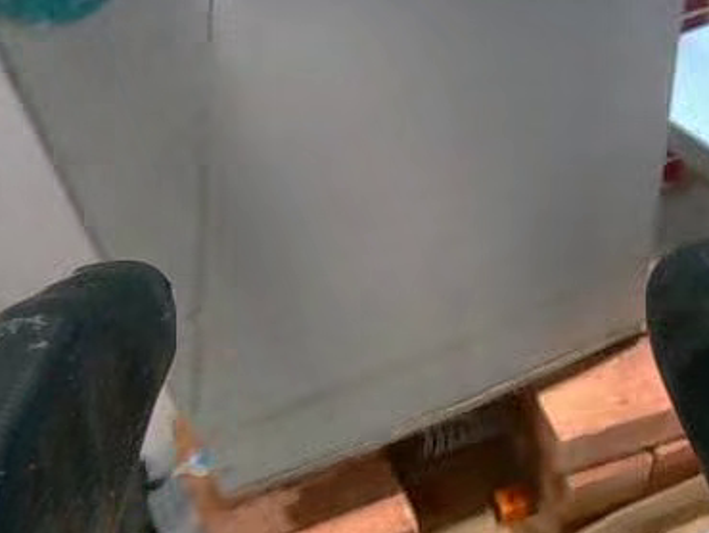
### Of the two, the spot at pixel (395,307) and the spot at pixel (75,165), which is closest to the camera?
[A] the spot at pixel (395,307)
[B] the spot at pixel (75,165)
[B] the spot at pixel (75,165)

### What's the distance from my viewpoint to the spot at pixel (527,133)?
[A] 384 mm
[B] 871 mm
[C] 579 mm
[C] 579 mm

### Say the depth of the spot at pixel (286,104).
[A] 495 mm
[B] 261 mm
[A] 495 mm

